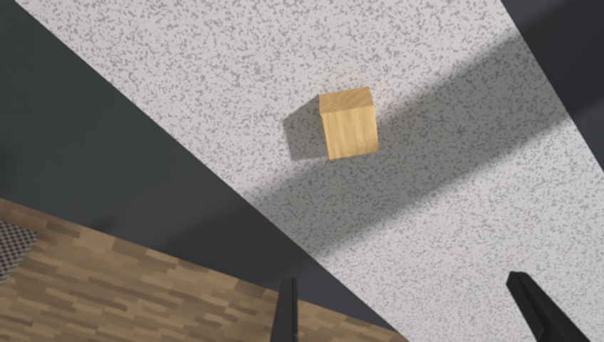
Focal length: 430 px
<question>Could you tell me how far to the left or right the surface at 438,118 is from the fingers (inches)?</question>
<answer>2.4 inches to the right.</answer>
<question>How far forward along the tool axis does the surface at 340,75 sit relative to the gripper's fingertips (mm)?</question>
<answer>165 millimetres.</answer>
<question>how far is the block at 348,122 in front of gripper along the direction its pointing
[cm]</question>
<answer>13.3 centimetres.</answer>
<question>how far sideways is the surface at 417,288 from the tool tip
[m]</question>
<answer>0.071 metres to the right.</answer>
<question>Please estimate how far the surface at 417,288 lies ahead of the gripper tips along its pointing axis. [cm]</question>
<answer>16.2 centimetres.</answer>
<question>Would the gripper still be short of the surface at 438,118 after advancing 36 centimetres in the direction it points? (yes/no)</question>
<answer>No.</answer>
